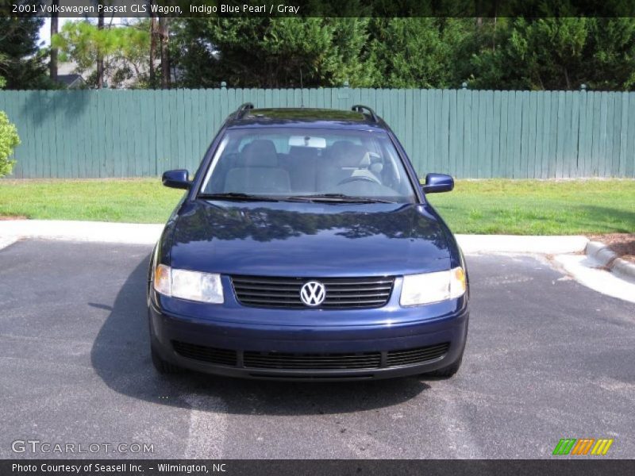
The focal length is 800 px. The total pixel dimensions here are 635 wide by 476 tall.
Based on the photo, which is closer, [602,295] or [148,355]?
[148,355]

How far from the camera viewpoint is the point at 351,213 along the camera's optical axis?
16.8 ft

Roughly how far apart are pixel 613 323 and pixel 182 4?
1851cm

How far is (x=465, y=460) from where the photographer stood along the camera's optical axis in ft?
12.7

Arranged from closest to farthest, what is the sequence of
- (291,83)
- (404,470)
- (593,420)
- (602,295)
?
(404,470) < (593,420) < (602,295) < (291,83)

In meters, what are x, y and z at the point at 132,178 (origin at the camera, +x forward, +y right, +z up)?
(18.31, -4.26, 1.38)

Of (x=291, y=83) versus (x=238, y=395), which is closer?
(x=238, y=395)

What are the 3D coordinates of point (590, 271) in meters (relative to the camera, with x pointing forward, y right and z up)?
(8.59, 2.94, -0.36)

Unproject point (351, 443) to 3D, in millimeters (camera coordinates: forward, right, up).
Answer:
(4031, 171, -1041)

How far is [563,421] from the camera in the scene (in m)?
4.38

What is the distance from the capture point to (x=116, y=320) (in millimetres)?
6309

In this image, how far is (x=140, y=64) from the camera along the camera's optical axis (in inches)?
1753

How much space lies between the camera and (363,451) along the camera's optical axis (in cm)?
394

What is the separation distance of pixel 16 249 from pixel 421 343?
6488 millimetres

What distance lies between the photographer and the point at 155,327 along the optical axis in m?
4.50

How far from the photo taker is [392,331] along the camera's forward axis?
4207mm

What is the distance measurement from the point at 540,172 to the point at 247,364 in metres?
15.8

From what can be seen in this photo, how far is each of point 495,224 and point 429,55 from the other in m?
16.2

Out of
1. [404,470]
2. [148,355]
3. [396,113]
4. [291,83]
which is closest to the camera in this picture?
[404,470]

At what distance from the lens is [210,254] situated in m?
4.42

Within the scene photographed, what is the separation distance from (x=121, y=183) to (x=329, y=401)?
13454 mm

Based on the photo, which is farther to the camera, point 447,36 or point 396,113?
point 447,36

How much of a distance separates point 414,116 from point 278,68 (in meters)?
6.43
